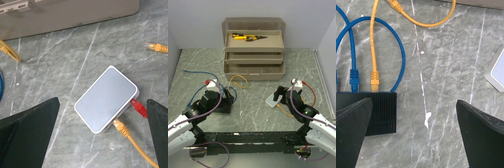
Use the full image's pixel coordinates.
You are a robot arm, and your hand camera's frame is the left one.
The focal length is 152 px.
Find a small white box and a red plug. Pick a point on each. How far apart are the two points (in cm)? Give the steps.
Small white box: at (95, 105), depth ≈ 25.8 cm
Red plug: at (139, 106), depth ≈ 24.0 cm
Gap across the image ≈ 6.9 cm
Depth gap = 25.8 − 24.0 = 1.8 cm
Distance = √(gap across the image² + depth gap²) = √(6.9² + 1.8²) = 7.1 cm
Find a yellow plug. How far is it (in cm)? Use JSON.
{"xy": [121, 128], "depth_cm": 24.0}
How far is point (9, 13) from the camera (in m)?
0.250
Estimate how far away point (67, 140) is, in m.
0.285
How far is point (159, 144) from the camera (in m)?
0.112
